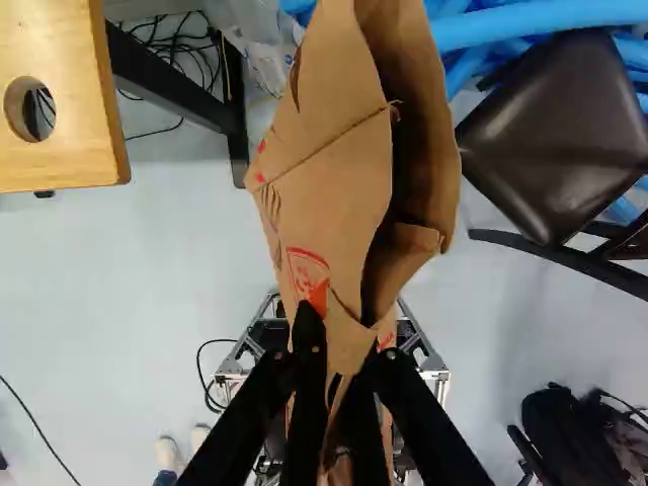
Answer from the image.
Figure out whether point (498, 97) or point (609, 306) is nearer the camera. Point (498, 97)
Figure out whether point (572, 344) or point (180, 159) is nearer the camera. Point (180, 159)
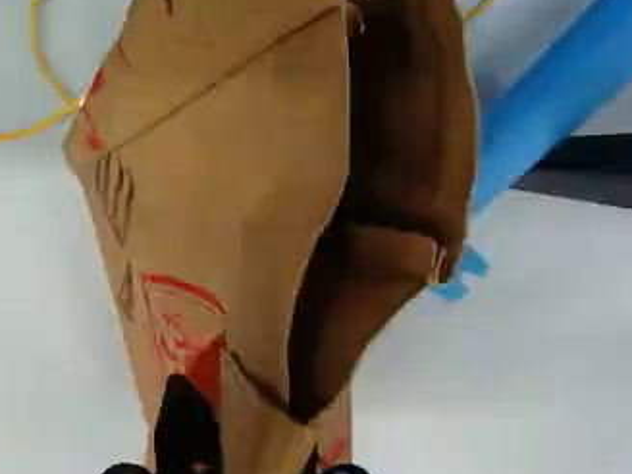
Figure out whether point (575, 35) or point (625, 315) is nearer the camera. Point (575, 35)
